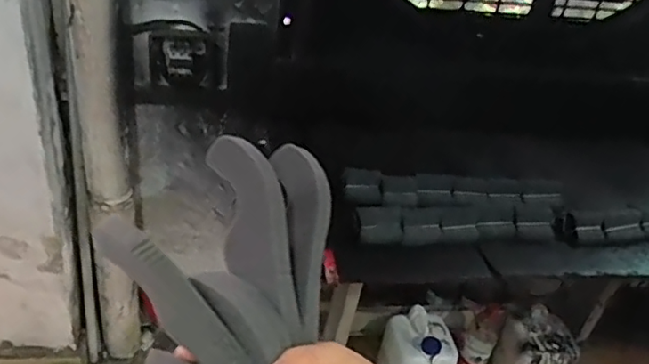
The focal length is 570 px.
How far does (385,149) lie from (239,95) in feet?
1.57

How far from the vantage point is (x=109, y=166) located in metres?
1.30

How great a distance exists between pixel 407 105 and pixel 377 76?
113 millimetres

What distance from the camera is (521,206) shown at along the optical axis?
3.919 ft

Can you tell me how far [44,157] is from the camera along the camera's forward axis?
118.9 cm

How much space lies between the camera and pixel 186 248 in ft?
5.43

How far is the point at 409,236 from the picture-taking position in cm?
110.7

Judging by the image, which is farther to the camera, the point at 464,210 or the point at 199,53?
the point at 199,53

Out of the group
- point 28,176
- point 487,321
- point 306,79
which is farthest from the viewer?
point 487,321

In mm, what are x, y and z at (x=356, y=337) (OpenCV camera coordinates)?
(93, 454, 1676)

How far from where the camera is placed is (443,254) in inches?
43.76

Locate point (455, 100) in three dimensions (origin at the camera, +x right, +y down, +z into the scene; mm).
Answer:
(386, -242, 1716)

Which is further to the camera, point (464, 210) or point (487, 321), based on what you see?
point (487, 321)

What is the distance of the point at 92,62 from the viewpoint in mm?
1153

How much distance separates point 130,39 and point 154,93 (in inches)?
5.86

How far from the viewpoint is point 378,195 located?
1208mm

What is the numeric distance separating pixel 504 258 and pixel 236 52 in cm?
73.0

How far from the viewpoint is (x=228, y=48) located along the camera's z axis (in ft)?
4.27

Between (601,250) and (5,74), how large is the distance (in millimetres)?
1211

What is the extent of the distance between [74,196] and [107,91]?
13.94 inches

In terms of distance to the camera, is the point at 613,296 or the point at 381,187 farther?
the point at 613,296

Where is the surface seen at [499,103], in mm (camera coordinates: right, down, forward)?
(502, -225, 1674)

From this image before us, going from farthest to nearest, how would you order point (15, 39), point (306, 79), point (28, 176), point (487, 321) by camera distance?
point (487, 321) → point (306, 79) → point (28, 176) → point (15, 39)
